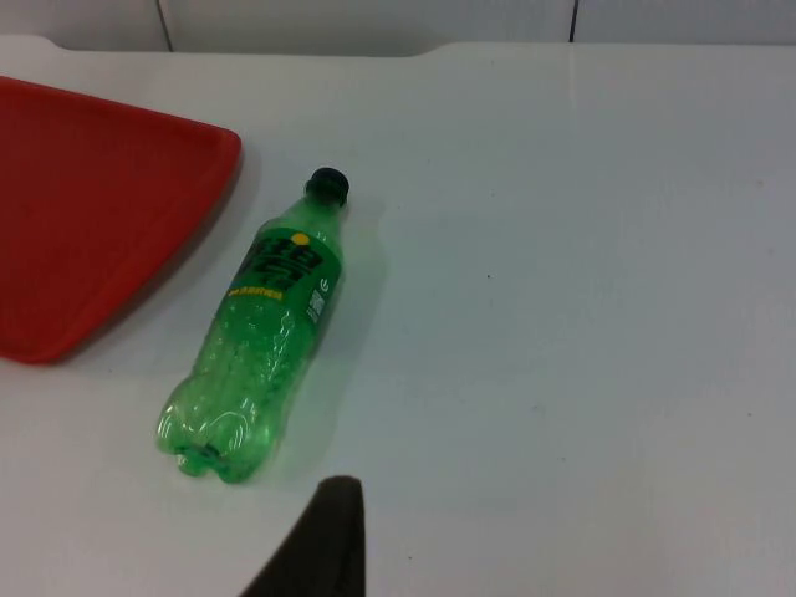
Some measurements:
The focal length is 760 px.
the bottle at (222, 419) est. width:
6.0cm
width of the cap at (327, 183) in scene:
2.7cm
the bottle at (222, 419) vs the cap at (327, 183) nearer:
the bottle
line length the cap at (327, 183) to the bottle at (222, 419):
21.0cm
